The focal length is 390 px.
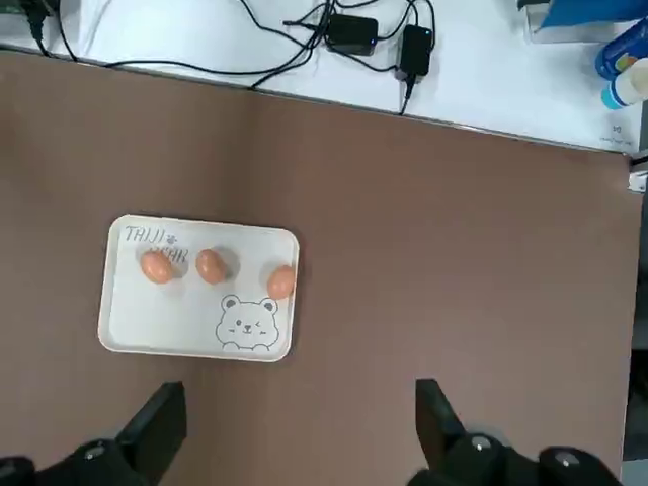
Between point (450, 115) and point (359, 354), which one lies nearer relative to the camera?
point (359, 354)

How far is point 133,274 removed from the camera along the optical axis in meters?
0.640

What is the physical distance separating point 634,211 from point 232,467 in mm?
851

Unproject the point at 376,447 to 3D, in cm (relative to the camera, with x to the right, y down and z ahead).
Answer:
(8.6, 34.2, 65.9)

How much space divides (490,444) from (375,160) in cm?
62.9

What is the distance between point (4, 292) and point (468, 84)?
2.838ft

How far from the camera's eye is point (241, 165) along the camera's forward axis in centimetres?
66.8

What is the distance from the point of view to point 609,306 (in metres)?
0.712

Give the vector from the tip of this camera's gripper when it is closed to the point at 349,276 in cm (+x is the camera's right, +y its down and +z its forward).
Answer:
(5.0, 0.0, 51.7)

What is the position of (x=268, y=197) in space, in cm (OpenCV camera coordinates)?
(-9.6, -8.0, 66.9)

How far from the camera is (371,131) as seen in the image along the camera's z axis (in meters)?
0.691

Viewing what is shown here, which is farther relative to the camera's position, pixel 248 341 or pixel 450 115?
pixel 450 115

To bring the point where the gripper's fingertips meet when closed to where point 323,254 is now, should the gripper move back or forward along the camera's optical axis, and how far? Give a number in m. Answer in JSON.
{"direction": "forward", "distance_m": 0.516}

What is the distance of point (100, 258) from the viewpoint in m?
0.639

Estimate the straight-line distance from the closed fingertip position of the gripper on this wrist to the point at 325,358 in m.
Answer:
0.524

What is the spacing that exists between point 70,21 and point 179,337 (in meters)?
0.565

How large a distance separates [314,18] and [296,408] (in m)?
0.681

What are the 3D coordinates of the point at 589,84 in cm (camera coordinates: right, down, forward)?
(50.2, -30.5, 73.8)

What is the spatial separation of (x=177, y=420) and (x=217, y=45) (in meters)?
0.698

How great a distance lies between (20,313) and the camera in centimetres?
62.2

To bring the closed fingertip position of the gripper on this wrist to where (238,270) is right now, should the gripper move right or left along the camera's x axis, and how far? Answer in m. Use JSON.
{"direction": "left", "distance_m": 0.137}

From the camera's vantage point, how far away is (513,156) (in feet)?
2.338

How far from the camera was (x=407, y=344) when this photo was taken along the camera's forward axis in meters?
0.675

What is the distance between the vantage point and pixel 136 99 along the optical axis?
25.93 inches

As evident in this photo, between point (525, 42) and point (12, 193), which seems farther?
point (525, 42)
